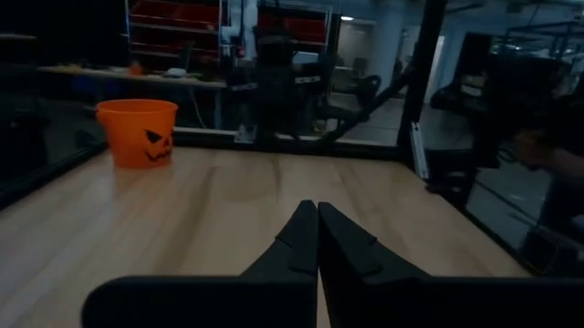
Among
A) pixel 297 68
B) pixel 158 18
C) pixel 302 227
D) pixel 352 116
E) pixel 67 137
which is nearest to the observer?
pixel 302 227

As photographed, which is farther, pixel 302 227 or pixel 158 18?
pixel 158 18

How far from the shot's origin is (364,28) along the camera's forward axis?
376.5cm

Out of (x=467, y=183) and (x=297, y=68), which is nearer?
(x=297, y=68)

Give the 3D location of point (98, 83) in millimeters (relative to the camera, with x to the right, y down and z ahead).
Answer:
(-2019, -859, 3011)

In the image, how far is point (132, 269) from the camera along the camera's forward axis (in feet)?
1.08

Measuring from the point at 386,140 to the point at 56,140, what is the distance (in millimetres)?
3113

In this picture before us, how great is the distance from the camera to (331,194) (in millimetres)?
556

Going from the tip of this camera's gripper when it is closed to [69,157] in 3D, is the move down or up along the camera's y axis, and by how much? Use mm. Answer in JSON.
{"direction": "up", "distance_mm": 38}

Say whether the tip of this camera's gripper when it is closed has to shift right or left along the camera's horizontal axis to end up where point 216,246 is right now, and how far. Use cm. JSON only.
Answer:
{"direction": "left", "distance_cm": 11.0}

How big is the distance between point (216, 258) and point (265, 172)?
28.6 centimetres

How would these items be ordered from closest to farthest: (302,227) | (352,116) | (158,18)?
(302,227)
(352,116)
(158,18)

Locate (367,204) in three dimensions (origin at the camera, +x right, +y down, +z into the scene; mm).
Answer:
(132, 68, 533)

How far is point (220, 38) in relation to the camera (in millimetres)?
2682

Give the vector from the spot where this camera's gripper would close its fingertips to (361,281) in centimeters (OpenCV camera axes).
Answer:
(0.3, 0.4, -5.1)

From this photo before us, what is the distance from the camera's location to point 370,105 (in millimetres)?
736

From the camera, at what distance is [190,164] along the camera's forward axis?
0.63 metres

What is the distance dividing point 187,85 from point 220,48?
0.46m

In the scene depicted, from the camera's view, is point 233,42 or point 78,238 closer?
point 78,238

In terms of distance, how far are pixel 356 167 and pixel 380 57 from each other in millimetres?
3593

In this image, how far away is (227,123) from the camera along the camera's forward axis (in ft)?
9.50

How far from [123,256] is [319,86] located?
430mm

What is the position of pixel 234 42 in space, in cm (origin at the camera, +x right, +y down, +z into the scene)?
(-52.5, -110.4, 261.0)

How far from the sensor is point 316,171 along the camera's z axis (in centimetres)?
65.9

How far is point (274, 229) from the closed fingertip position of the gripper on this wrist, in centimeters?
33.3

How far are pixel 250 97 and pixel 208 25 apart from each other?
3329 mm

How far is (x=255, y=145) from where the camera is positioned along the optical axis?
74.8 centimetres
